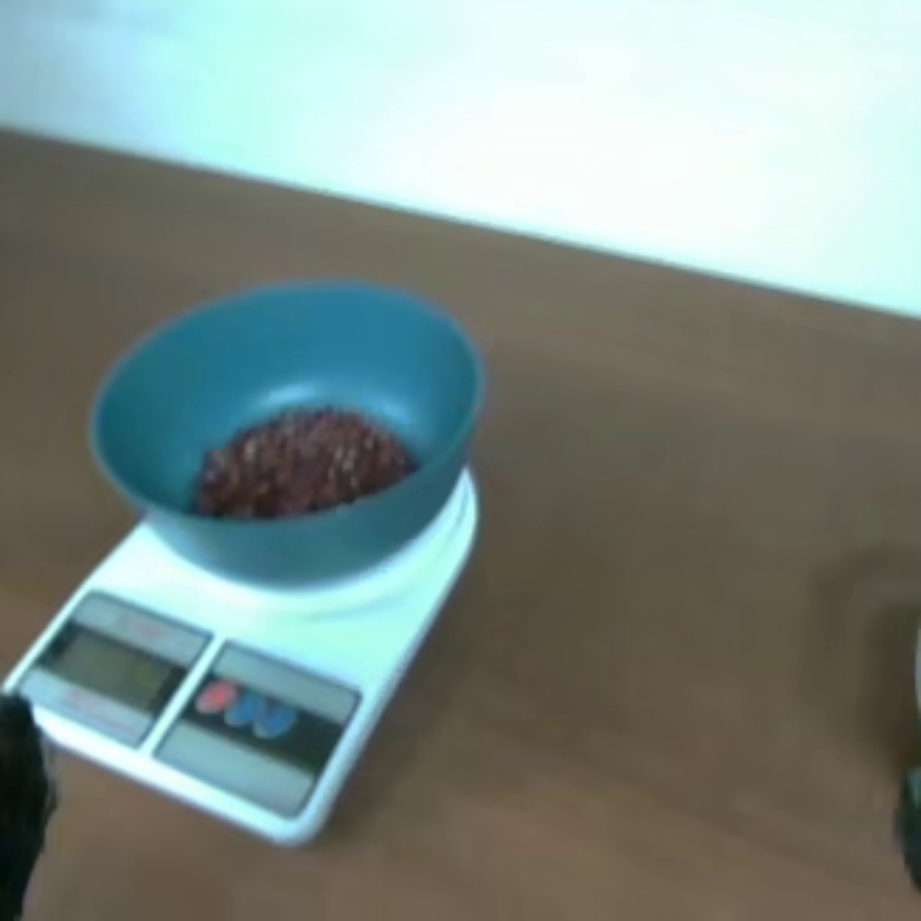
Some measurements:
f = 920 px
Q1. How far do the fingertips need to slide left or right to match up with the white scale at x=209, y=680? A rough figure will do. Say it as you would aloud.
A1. Left: twelve centimetres

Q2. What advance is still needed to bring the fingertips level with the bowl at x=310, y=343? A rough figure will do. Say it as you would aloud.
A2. Thirty-seven centimetres

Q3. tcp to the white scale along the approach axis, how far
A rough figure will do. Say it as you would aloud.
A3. Twenty-three centimetres

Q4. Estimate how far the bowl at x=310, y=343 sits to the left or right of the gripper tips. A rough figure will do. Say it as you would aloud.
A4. Left: nine centimetres

